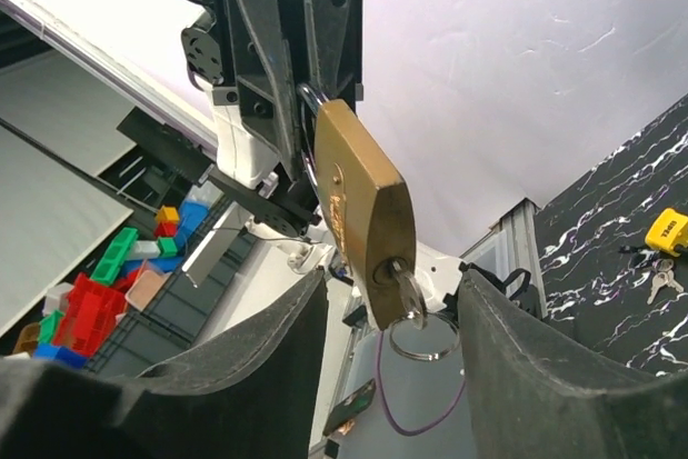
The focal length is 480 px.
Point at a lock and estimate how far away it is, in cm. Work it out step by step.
Pixel: (677, 237)
Endpoints: (668, 254), (687, 216)
Size in the image = √((687 − 668)² + (254 − 216)²) = 42 px
Actual size ≈ 4.6 cm
Distance from the camera = focal length × actual size / size in the image = 480 × 4.6 / 42 = 52.6 cm
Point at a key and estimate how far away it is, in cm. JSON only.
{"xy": [661, 279], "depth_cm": 53.6}
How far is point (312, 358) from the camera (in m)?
0.122
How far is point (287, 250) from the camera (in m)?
1.575
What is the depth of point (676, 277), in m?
0.525
